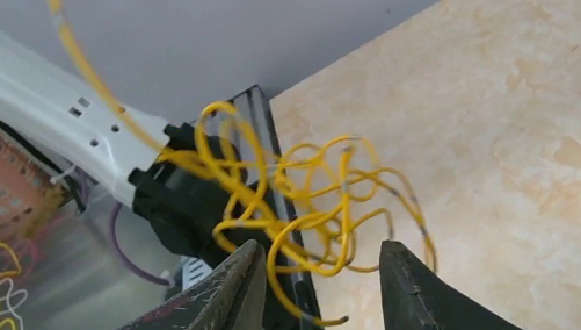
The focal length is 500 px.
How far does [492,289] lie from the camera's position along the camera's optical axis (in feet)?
1.143

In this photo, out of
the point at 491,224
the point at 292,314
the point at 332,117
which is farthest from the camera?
the point at 332,117

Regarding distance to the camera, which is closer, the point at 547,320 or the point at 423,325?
the point at 423,325

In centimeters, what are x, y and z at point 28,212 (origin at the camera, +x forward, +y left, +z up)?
(76.1, 37.8, -6.9)

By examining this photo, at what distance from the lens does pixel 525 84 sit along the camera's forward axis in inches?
18.20

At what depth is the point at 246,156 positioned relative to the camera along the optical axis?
625 mm

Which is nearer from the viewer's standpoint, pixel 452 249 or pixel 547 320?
pixel 547 320

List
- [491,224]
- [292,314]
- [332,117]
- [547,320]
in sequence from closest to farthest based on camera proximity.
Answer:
[547,320]
[491,224]
[292,314]
[332,117]

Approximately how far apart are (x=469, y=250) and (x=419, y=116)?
17.7 cm

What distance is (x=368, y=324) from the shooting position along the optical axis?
384mm

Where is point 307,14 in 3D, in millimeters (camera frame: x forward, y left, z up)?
(677, -25, 200)

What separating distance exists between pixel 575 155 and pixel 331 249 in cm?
22.1

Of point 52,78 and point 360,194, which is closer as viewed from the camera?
point 52,78

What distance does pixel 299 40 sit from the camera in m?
0.698

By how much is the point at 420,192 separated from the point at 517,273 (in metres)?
0.122

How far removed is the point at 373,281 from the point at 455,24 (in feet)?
1.125

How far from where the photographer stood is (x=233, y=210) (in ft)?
1.401

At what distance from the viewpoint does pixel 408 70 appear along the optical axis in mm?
574

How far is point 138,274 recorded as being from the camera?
0.528 m

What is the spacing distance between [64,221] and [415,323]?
737mm

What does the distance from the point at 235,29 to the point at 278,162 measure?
208 mm

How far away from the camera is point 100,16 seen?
64.5 centimetres

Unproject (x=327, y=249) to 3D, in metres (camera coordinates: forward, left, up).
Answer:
(0.436, -0.033, -0.073)
